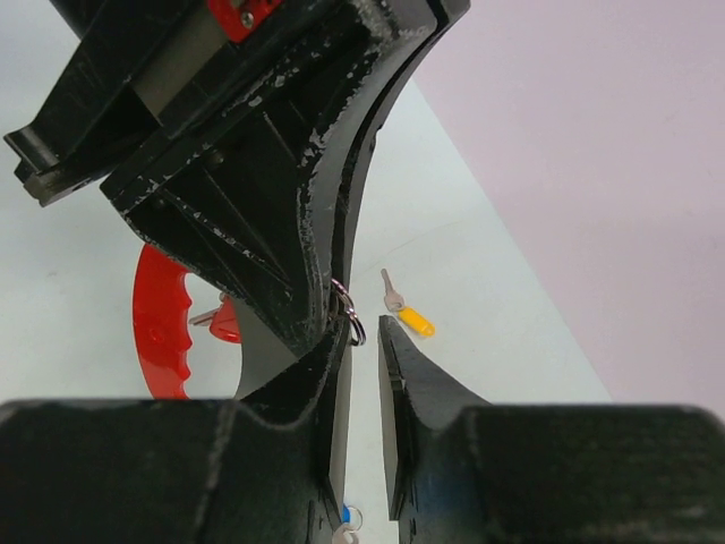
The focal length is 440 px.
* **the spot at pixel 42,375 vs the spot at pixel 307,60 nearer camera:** the spot at pixel 307,60
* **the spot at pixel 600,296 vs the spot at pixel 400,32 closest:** the spot at pixel 400,32
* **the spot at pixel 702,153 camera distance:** 521 mm
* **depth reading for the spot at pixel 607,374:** 671 mm
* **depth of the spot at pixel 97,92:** 89 mm
